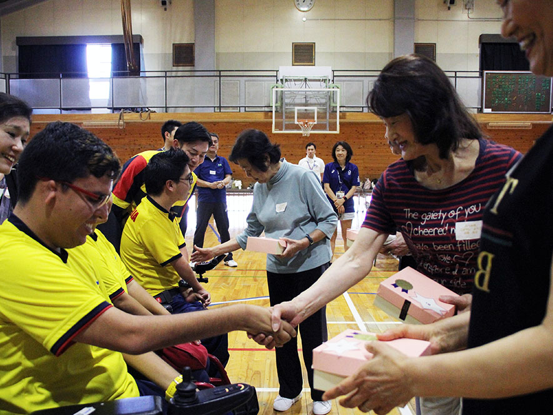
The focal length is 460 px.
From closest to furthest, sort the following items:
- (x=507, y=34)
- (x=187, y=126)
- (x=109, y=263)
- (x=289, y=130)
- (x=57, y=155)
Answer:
(x=507, y=34) < (x=57, y=155) < (x=109, y=263) < (x=187, y=126) < (x=289, y=130)

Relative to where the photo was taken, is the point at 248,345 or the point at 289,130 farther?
the point at 289,130

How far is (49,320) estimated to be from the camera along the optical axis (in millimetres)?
1162

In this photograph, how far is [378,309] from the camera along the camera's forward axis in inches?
188

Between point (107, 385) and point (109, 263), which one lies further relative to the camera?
point (109, 263)

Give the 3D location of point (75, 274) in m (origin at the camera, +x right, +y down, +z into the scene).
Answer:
(-0.59, 0.20, 1.35)

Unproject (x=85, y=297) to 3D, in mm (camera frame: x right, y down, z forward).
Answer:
(-499, 236, 1201)

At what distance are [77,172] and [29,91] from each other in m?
12.7

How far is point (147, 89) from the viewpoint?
12.4 meters

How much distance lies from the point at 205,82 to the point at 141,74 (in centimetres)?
247

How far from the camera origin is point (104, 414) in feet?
3.67

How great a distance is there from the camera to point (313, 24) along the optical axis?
13.5 meters

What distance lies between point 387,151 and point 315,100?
10.4ft

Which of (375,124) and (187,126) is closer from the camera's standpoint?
(187,126)

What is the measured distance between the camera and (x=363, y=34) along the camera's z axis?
13529 mm

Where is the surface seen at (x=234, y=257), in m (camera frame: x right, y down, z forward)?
(-0.71, 0.84, 7.79)

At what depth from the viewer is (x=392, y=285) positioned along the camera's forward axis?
154 centimetres

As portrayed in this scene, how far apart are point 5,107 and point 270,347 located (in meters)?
1.60

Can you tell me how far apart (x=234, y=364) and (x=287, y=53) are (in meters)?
11.6

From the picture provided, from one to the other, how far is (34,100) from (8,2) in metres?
3.90

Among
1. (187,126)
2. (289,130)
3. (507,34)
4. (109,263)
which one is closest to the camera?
(507,34)

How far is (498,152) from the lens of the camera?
1418 mm

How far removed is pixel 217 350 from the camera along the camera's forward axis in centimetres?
240
